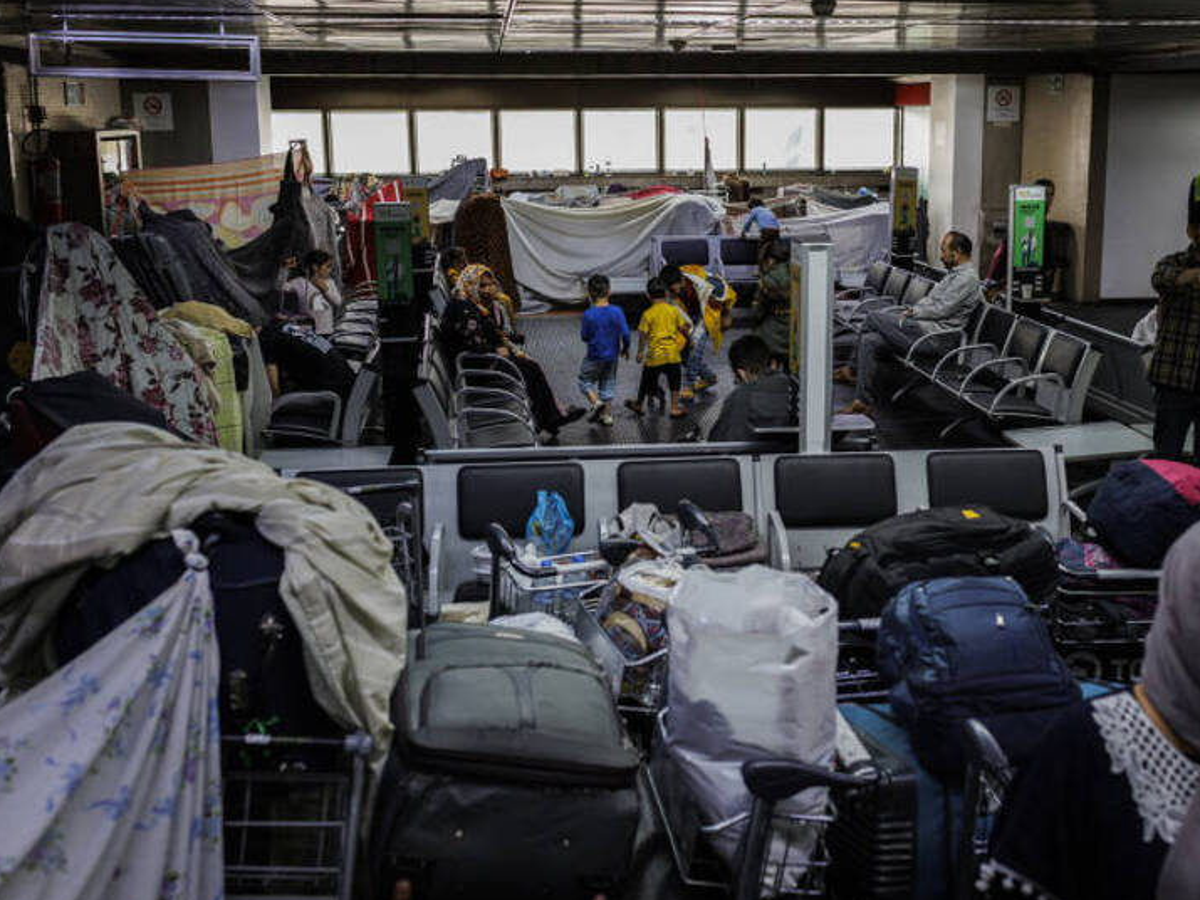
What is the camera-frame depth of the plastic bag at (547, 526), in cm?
577.0
